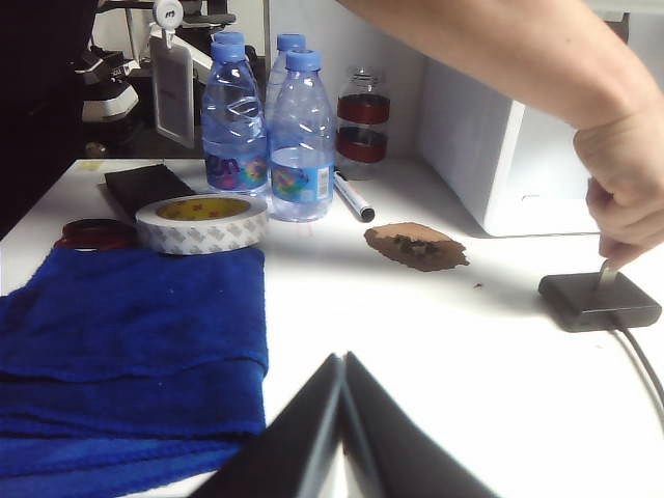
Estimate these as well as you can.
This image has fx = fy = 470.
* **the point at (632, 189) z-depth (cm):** 28
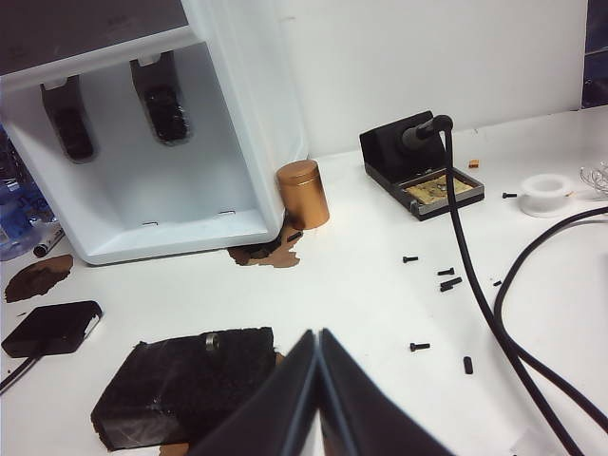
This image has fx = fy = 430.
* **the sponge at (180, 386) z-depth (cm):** 28
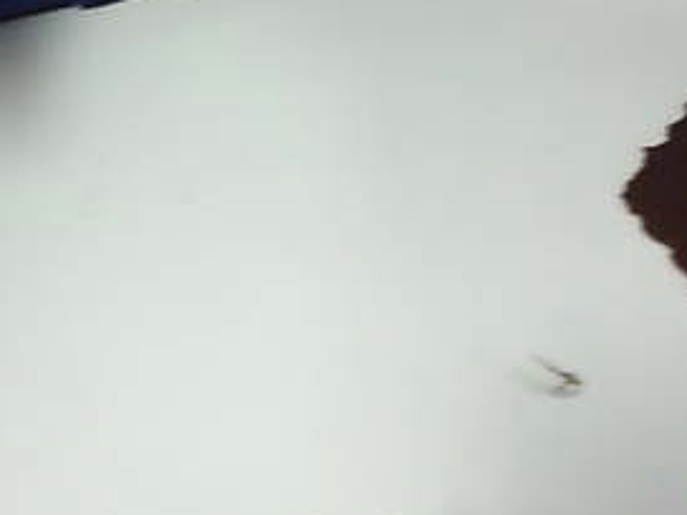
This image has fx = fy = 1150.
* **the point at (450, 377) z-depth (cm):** 19
